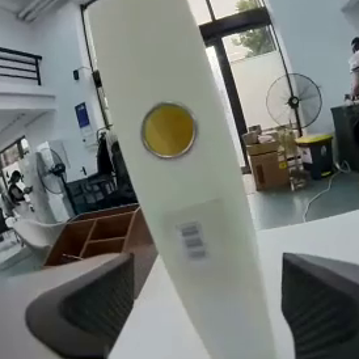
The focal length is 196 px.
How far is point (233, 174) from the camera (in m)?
0.103
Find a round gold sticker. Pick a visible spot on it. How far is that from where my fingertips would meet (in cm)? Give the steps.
Where the fingertips would meet: at (189, 247), depth ≈ 10.7 cm
Round gold sticker: at (170, 131), depth ≈ 9.9 cm
Forward = object depth - fingertip depth = 9.9 - 10.7 = -0.8 cm
Right of the fingertips ≈ -0.9 cm
Down from the fingertips ≈ -6.5 cm
Total distance = √(forward² + right² + down²) = √((-0.8)² + (-0.9)² + (-6.5)²) = 6.6 cm
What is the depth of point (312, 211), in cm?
165.1
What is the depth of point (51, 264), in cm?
30.3
